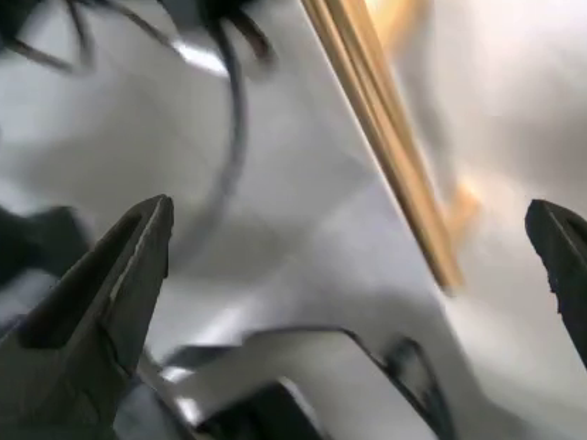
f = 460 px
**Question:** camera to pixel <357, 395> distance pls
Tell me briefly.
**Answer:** Around 29.6 inches.

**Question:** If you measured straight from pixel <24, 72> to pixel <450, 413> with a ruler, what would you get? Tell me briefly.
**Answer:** Somewhere around 32.5 inches.

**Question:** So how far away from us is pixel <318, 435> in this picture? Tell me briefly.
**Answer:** Roughly 28.7 inches from the viewpoint.

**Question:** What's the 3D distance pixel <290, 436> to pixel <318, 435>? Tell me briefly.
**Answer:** Estimated: 1.8 inches.

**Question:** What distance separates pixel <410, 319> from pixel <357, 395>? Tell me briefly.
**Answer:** Estimated: 6.0 inches.

